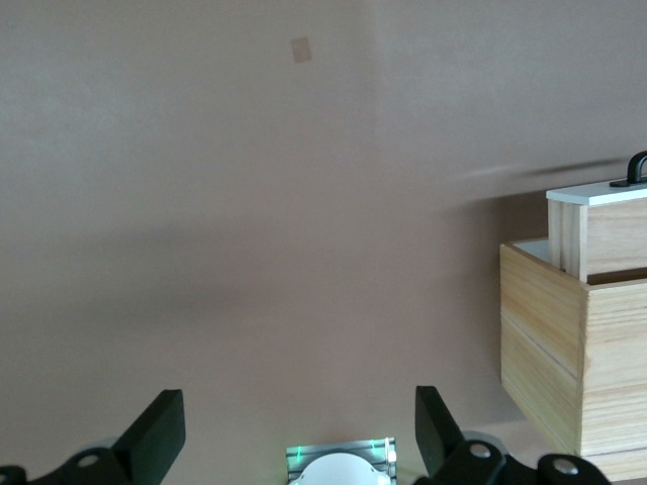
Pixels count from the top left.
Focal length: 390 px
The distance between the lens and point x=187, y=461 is 27.4 in.
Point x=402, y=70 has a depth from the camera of 21.2 in.
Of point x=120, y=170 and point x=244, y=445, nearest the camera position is point x=120, y=170.
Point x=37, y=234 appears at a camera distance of 22.8 in.
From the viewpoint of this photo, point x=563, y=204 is 17.5 in away.
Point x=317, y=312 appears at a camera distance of 24.7 in.
